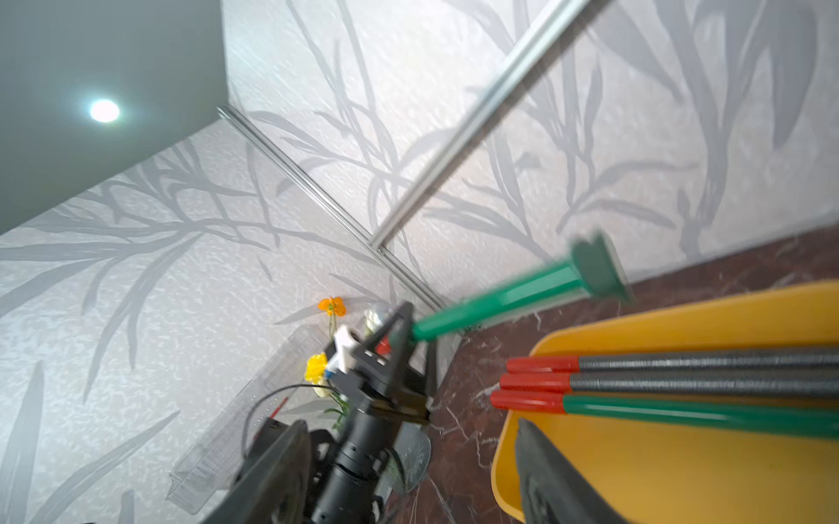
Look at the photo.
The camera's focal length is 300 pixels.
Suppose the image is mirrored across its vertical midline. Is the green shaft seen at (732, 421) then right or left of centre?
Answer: Left
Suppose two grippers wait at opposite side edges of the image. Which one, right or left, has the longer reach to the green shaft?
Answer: Left
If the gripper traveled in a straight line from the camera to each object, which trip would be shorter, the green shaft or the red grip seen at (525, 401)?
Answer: The green shaft
